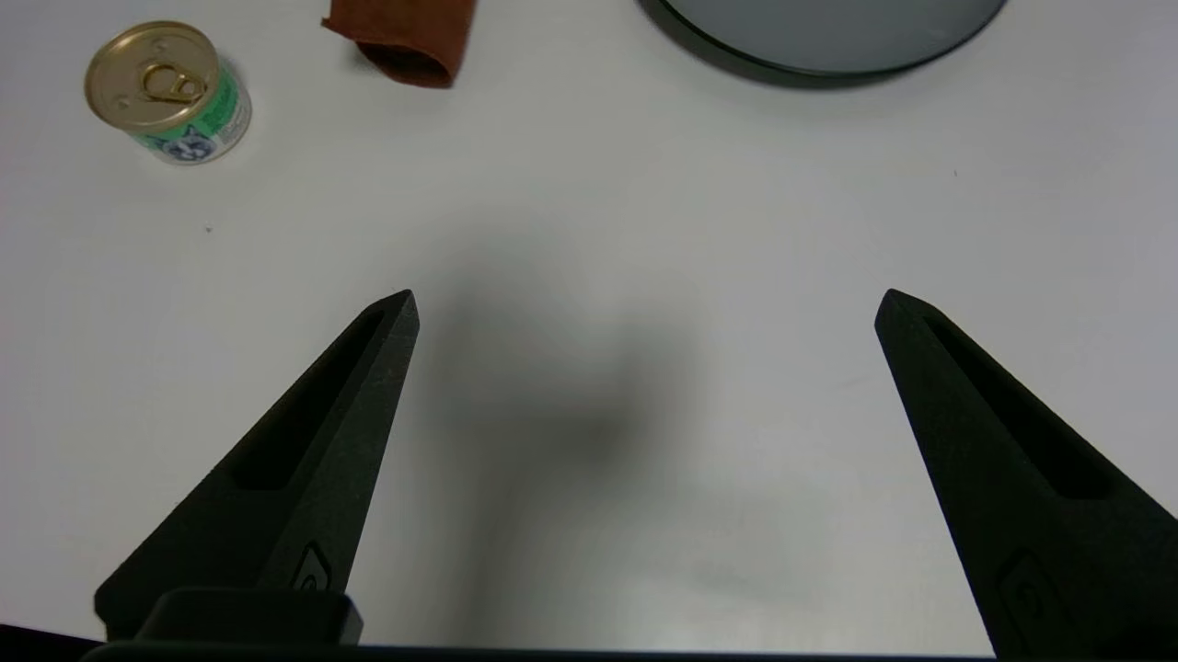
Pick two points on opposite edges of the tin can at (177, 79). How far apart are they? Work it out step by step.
Actual size ~ 6.4 cm
Edges: (137, 141), (206, 38)
Apparent size = sqrt((206 - 137)**2 + (141 - 38)**2) = 124 px
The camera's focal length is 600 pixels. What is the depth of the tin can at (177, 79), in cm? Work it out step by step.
Depth = focal length * actual size / apparent size = 600 * 6.4 / 124 = 31.0 cm
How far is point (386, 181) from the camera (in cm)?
32.3
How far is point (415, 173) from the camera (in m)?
0.325
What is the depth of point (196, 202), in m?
0.317
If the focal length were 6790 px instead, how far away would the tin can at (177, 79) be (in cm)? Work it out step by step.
Depth = focal length * actual size / apparent size = 6790 * 6.4 / 124 = 350.5 cm
